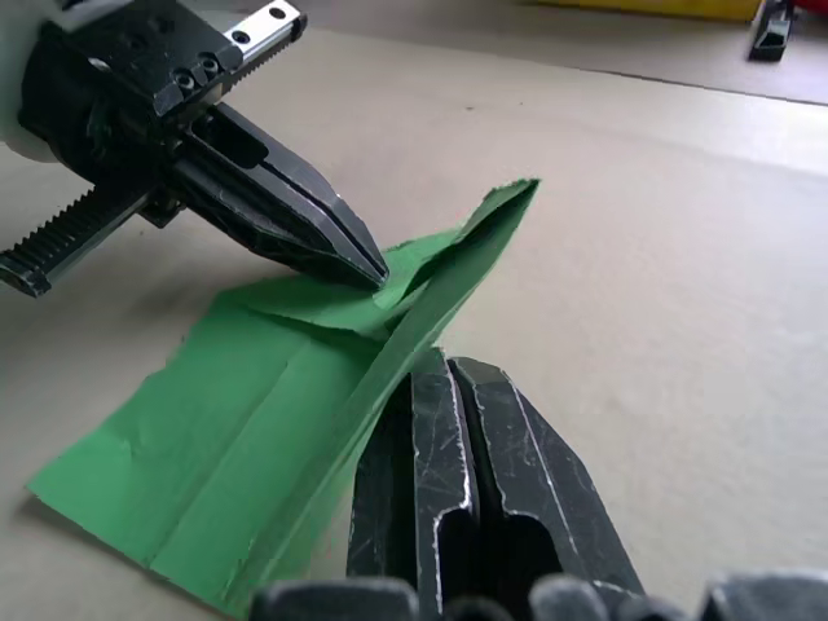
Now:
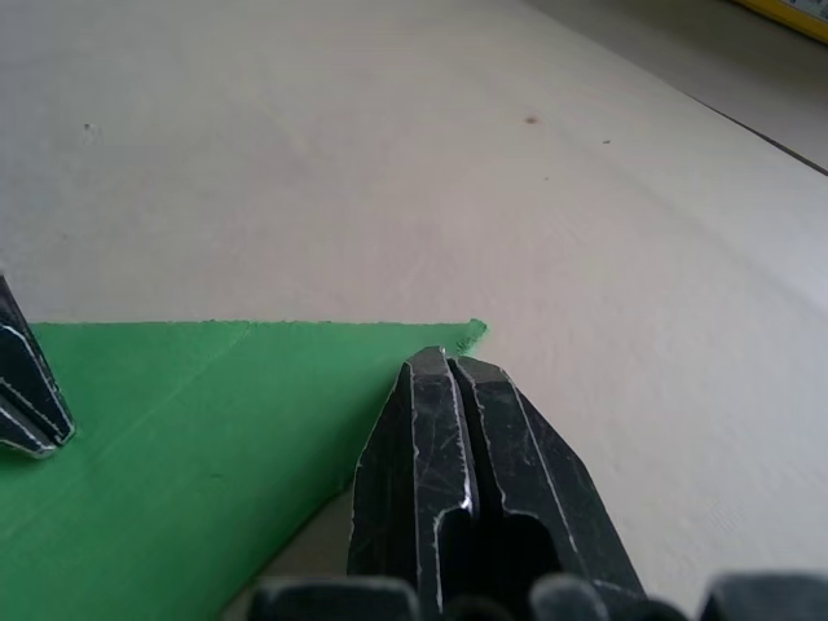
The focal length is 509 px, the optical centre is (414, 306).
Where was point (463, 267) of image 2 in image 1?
[468, 190]
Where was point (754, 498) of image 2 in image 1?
[673, 231]
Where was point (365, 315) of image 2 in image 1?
[425, 228]
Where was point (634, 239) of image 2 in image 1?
[560, 146]
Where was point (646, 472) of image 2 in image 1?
[611, 240]
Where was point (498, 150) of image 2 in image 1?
[459, 131]
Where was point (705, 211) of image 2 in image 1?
[595, 119]
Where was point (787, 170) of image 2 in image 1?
[636, 82]
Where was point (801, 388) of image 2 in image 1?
[681, 180]
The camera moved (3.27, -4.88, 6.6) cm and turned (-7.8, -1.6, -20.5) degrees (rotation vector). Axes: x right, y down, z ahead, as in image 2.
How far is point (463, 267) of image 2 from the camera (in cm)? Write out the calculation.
In image 1: (468, 190)
Lens distortion: small
Corrected for the turn = (468, 190) rotated by (7.8, 1.6, 20.5) degrees = (536, 146)
Shift in y = 146 − 267 = -121 px
Pixels from centre = 146 − 306 = -160 px
Depth = (focal length × move down − pixels from centre × move ahead) / shift = (509 × (-4.88) − (-160) × 6.6) / (-121) = (-2483.92 − (-1056)) / (-121) = -1427.92 / (-121) = 11.8 cm
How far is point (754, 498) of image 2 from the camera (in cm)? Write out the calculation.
In image 1: (673, 231)
Lens distortion: small
Corrected for the turn = (673, 231) rotated by (7.8, 1.6, 20.5) degrees = (718, 261)
Shift in y = 261 − 498 = -237 px
Pixels from centre = 261 − 306 = -45 px
Depth = (focal length × move down − pixels from centre × move ahead) / shift = (509 × (-4.88) − (-45) × 6.6) / (-237) = (-2483.92 − (-297)) / (-237) = -2186.92 / (-237) = 9.2 cm
